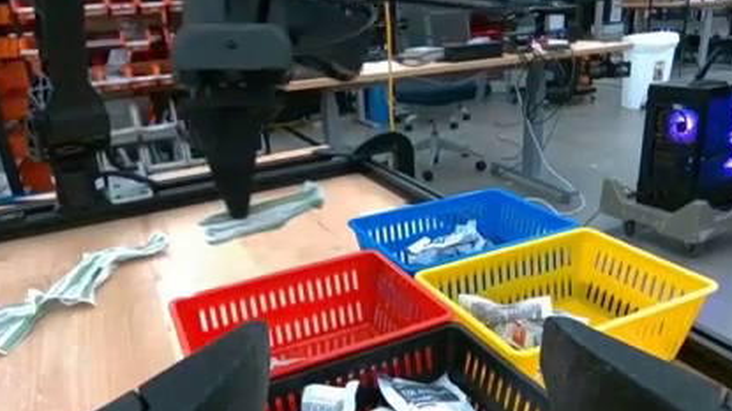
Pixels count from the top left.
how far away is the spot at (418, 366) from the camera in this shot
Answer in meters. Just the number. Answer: 0.319
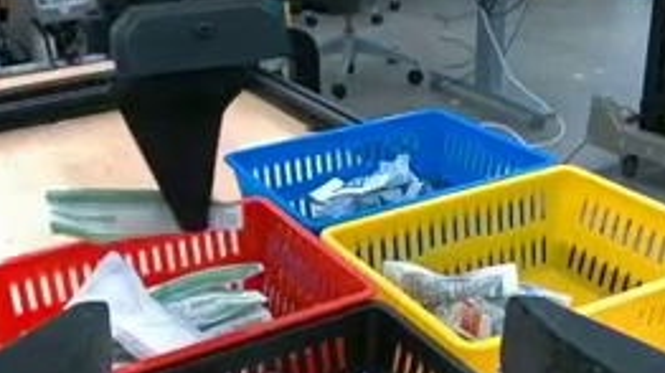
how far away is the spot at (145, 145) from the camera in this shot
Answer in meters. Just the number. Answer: 0.330
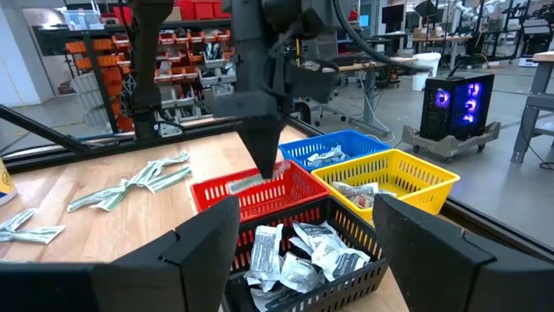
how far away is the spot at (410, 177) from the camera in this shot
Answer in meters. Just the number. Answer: 0.402
